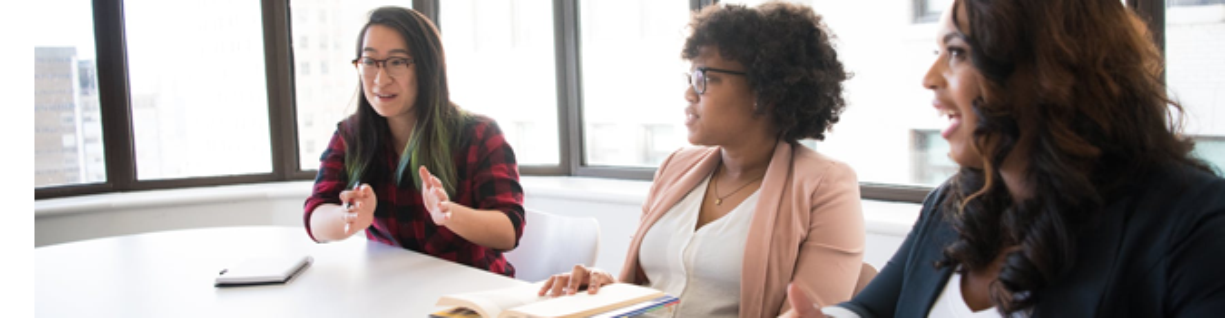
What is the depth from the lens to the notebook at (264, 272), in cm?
182.8
